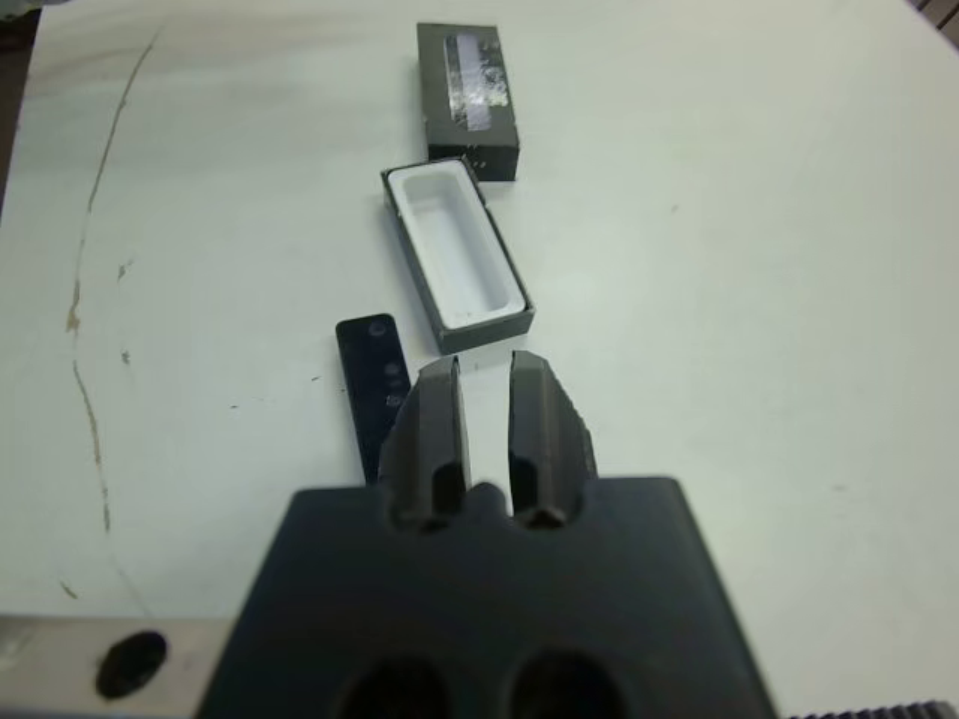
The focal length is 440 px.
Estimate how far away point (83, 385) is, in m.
0.198
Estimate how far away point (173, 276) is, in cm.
22.5
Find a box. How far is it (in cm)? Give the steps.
Position in the image: (465, 86)
Edges: (423, 107), (509, 97)
Span in pixels = √((509 − 423)² + (107 − 97)²) = 87 px
Actual span ≈ 5.3 cm
Distance = focal length × actual span / span in pixels = 440 × 5.3 / 87 = 26.8 cm
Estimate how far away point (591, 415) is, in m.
0.221
